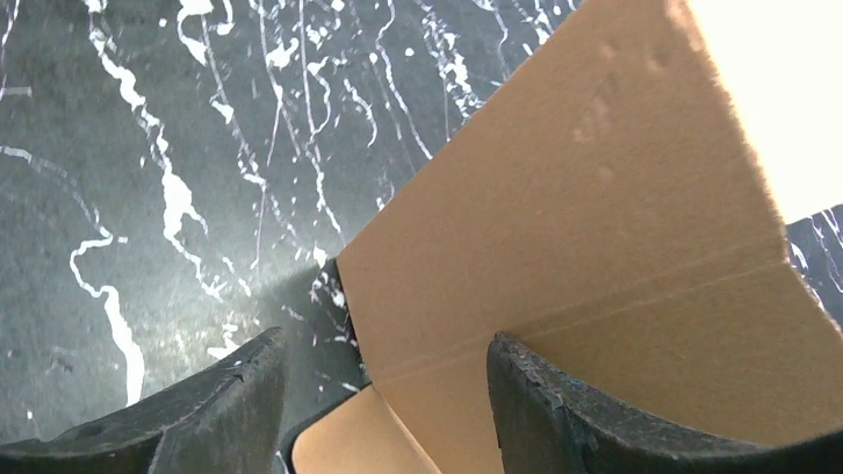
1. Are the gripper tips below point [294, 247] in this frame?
Yes.
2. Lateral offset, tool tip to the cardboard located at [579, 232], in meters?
Something like 0.047 m right.
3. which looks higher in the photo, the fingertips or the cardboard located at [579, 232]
In the photo, the cardboard located at [579, 232] appears higher than the fingertips.
